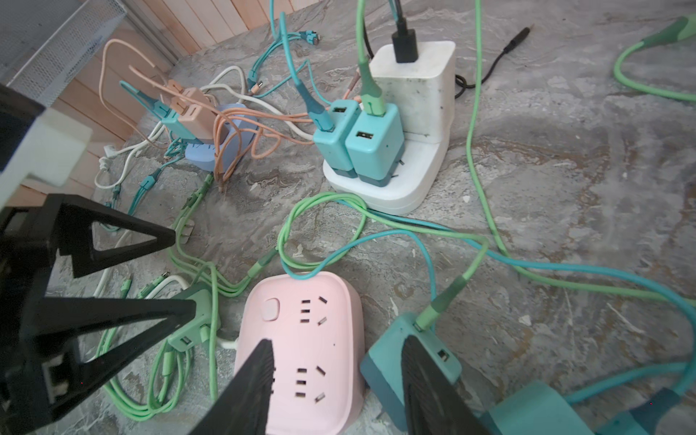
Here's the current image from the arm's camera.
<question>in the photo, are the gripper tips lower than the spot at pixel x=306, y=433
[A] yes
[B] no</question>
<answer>[B]</answer>
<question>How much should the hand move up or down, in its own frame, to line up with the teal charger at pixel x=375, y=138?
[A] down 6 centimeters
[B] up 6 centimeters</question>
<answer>[B]</answer>
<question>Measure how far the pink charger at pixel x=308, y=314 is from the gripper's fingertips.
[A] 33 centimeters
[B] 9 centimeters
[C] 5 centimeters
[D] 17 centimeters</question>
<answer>[B]</answer>
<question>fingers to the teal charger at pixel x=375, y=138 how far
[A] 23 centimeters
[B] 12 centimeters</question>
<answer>[B]</answer>
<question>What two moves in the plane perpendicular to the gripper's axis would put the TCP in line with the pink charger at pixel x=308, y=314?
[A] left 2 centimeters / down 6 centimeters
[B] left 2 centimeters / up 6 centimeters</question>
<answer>[A]</answer>
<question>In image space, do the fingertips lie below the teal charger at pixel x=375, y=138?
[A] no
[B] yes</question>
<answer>[B]</answer>
